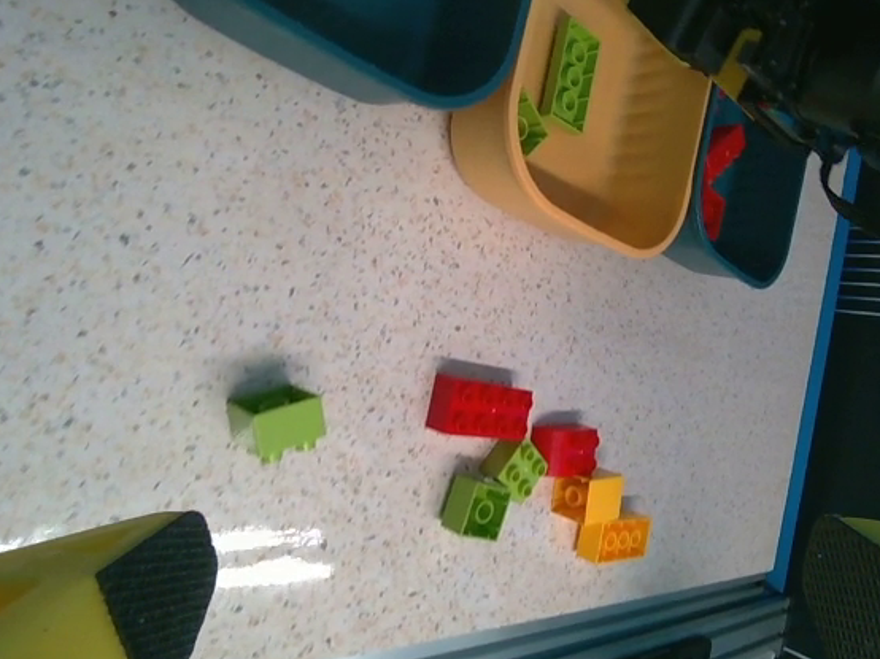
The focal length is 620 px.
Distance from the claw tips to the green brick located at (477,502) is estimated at 27.8 cm.
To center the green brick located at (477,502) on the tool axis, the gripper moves 1.9 cm left and 18.6 cm down.
